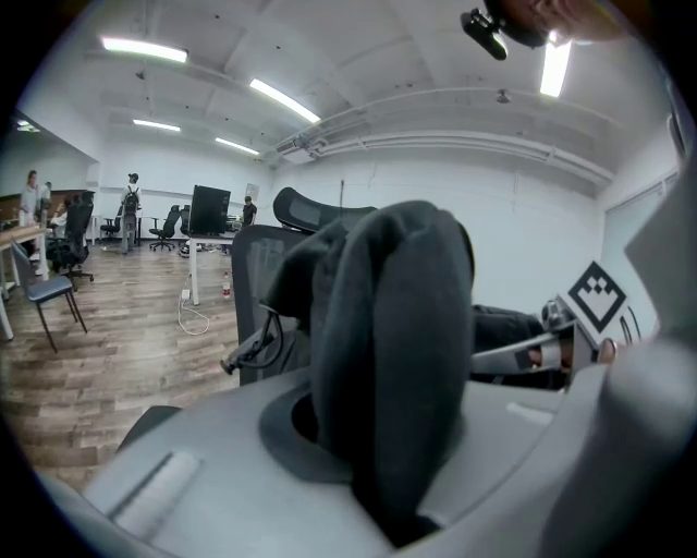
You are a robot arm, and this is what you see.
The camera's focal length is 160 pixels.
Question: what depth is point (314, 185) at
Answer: The camera is 13.0 ft from point (314, 185).

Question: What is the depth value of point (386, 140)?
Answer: 7.5 ft or so.

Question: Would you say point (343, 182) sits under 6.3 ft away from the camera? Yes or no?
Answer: No.

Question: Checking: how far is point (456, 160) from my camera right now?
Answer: That's 6.9 ft.

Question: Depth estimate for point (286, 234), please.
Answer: I'd say 1.5 ft.

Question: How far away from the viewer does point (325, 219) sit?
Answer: Close to 1.7 ft.

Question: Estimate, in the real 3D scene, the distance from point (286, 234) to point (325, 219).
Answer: Straight line: 0.4 ft.

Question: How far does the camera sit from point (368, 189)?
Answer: Around 10.2 ft.

